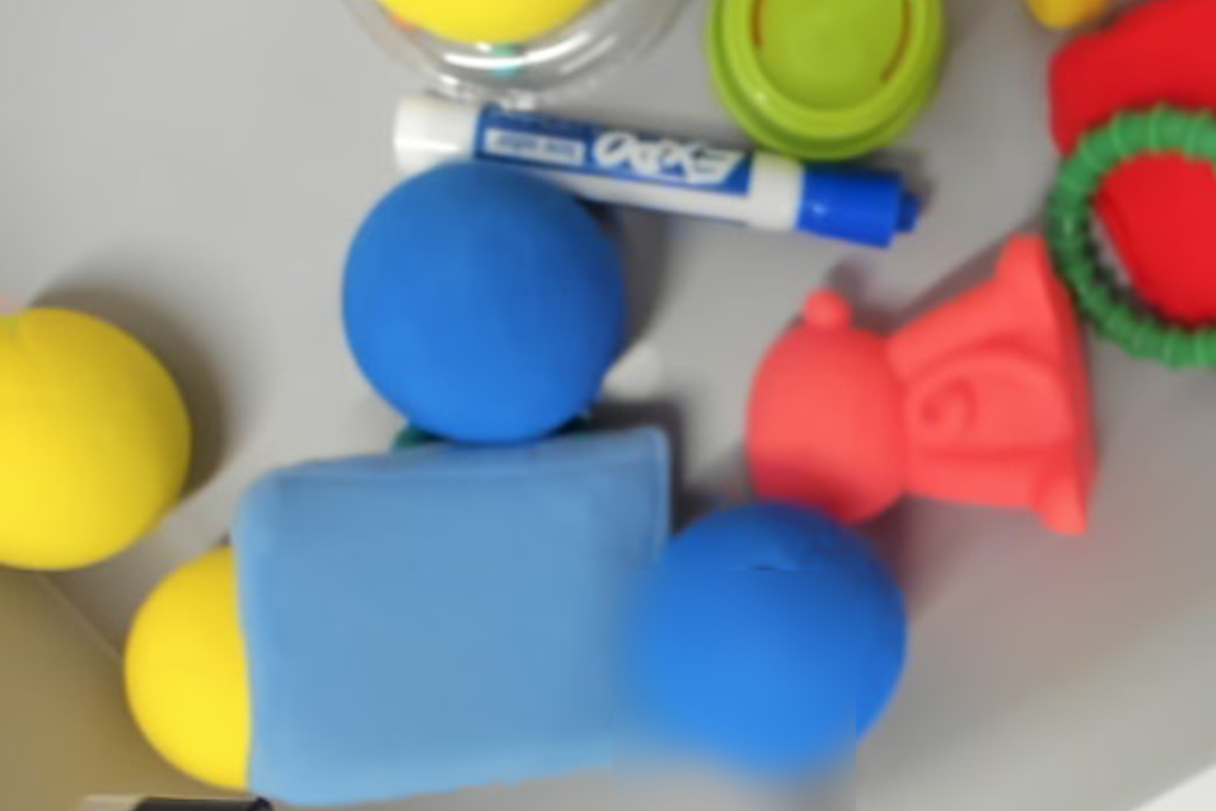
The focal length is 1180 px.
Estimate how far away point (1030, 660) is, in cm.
27.9
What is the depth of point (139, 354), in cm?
28.1
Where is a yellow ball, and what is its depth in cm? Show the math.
Pixel: (97, 433)
Edges: (95, 319), (95, 562)
Size in the image = 562 - 319 = 243 px
Actual size ≈ 5.7 cm
Depth = focal length × actual size / size in the image = 1180 × 5.7 / 243 = 27.7 cm
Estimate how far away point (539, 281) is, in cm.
24.8
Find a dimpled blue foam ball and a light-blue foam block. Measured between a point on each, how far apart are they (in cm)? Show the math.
Dimpled blue foam ball: pixel (480, 276), depth ≈ 24.3 cm
Light-blue foam block: pixel (433, 592), depth ≈ 25.9 cm
Gap in the image plane ≈ 6.7 cm
Depth gap = 25.9 - 24.3 = 1.6 cm
Straight-line distance = √(gap in the image plane² + depth gap²) = √(6.7² + 1.6²) = 6.9 cm
